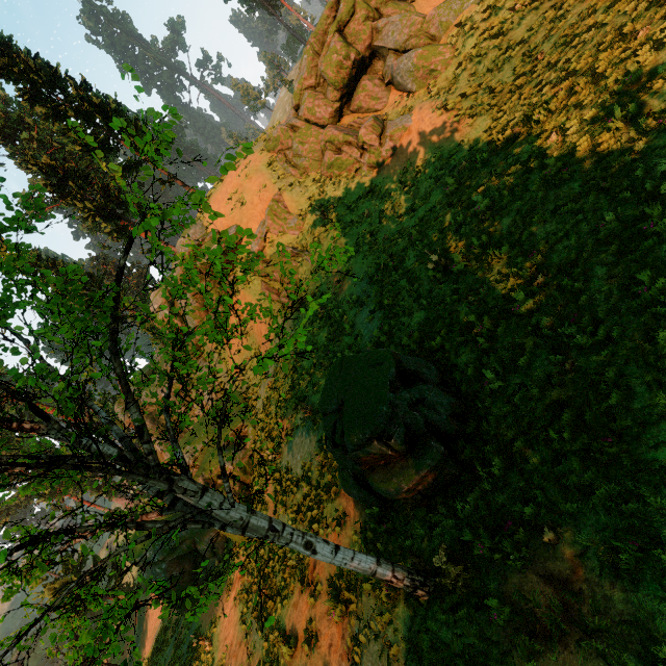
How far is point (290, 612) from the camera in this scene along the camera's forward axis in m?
10.9

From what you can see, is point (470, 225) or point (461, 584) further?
point (470, 225)

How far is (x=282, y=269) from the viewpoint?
17.6 ft

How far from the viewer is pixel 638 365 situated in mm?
5570

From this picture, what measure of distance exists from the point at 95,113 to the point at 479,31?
2292 centimetres

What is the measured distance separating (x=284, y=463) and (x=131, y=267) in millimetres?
61258

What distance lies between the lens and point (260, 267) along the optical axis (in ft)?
61.4

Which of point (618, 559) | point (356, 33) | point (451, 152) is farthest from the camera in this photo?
point (356, 33)

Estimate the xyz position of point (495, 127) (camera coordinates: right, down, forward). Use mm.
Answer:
(5651, -7131, 11555)

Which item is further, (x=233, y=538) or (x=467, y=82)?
(x=233, y=538)

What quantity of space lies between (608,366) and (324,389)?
245 inches

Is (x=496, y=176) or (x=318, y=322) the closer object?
(x=496, y=176)

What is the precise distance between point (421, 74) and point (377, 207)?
617 cm

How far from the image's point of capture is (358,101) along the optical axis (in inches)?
685

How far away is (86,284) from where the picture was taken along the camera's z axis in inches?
1284

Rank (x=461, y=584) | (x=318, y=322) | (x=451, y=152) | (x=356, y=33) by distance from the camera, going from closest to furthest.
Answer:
(x=461, y=584)
(x=451, y=152)
(x=318, y=322)
(x=356, y=33)

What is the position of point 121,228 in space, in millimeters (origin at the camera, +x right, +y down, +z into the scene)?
(-19664, -9711, 30922)

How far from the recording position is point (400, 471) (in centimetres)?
712

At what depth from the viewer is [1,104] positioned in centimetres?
3816

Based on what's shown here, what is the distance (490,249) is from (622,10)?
7494 mm

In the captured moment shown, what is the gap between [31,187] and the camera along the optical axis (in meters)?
3.71

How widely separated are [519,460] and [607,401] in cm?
184

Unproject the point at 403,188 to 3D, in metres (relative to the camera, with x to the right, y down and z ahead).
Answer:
(3.02, -6.20, 14.33)
